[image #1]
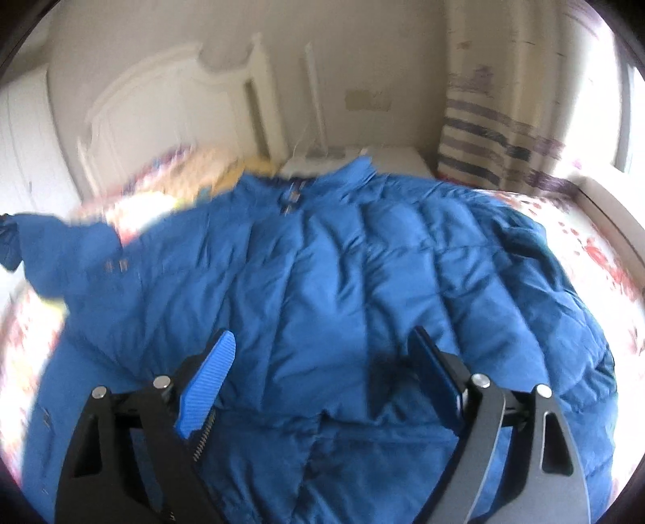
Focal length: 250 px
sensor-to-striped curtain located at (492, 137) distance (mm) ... 505
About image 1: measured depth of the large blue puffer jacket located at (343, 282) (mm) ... 176
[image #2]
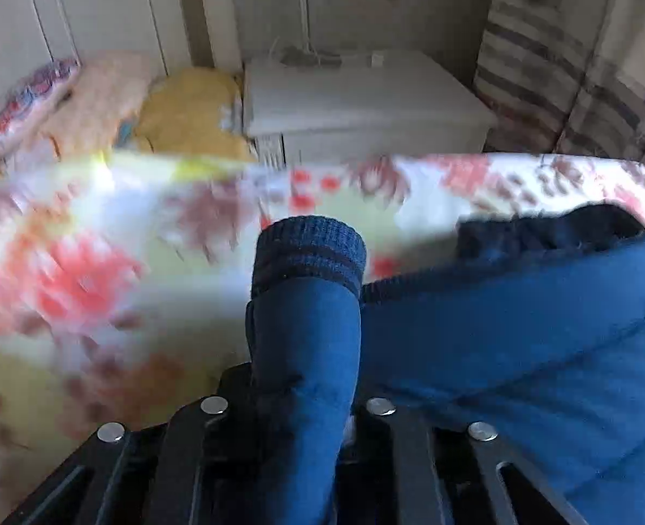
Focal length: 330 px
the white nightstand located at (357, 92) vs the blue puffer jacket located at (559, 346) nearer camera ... blue puffer jacket
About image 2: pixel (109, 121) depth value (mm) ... 490
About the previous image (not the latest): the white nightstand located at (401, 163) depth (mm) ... 760
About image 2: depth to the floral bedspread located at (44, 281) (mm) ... 159
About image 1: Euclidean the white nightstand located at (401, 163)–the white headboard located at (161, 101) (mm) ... 1101
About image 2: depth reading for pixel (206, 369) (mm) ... 158
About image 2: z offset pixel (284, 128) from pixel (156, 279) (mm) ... 373
